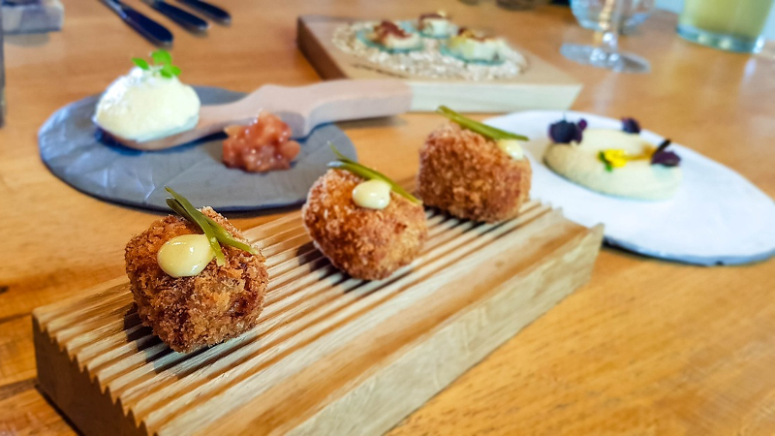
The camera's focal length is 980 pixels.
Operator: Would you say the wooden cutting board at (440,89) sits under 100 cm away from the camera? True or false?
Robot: True.
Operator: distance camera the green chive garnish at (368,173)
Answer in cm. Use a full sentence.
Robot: The z-distance from the camera to the green chive garnish at (368,173) is 36.6 cm.
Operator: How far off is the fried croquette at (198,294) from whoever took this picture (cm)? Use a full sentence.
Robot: The distance from the camera to the fried croquette at (198,294) is 30.8 cm.
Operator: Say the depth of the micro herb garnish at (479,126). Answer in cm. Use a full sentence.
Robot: The camera is separated from the micro herb garnish at (479,126) by 40.6 cm.
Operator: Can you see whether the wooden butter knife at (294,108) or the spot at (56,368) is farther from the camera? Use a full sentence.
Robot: Of the wooden butter knife at (294,108) and the spot at (56,368), the camera is farther from the wooden butter knife at (294,108).
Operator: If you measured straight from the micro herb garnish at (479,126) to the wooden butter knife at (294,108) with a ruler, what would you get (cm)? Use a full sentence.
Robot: From the micro herb garnish at (479,126) to the wooden butter knife at (294,108) it is 10.4 cm.
